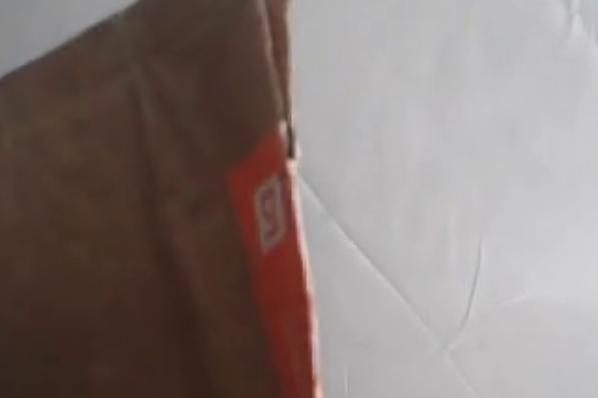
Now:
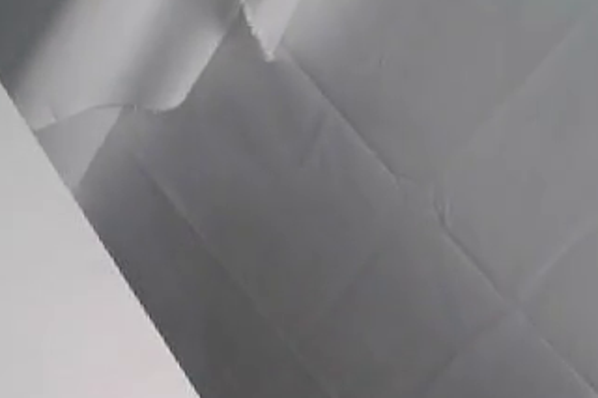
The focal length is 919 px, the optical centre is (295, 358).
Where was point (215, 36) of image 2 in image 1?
out of view
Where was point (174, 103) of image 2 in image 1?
out of view
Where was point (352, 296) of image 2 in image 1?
[2, 15]
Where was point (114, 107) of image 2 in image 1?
out of view
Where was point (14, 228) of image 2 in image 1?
out of view
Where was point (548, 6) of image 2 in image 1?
out of view
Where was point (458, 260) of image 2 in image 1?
out of view
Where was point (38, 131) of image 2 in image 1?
out of view
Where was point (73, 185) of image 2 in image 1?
out of view
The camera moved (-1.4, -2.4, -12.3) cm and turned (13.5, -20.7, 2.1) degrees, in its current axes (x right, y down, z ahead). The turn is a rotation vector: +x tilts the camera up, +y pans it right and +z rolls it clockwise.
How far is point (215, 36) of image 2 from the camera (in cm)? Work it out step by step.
Same point in image 1: out of view, so can't triangulate
Depth by eye ~ 105.8 cm
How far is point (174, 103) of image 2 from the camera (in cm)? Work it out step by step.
Same point in image 1: out of view, so can't triangulate
Depth by eye ~ 111.7 cm
